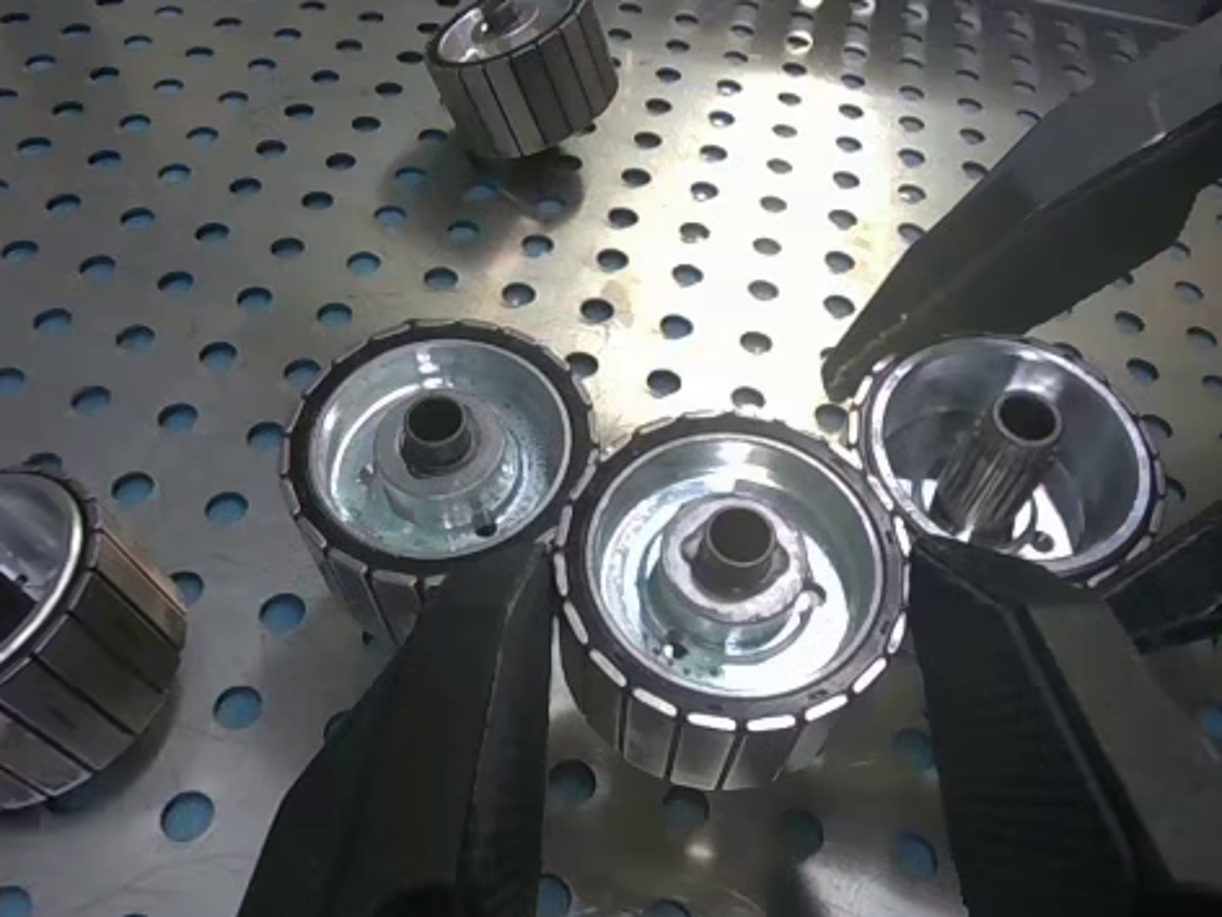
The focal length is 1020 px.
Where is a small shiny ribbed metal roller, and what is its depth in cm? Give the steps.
Location: (521, 66)
Edges: (446, 103), (603, 34)
Size in the image = √((603 − 446)² + (103 − 34)²) = 171 px
True size ≈ 3.4 cm
Distance = focal length × true size ÷ size in the image = 1020 × 3.4 ÷ 171 = 20.3 cm
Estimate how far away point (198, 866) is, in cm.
11.9
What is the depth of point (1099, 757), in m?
0.069
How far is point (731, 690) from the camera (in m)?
0.105
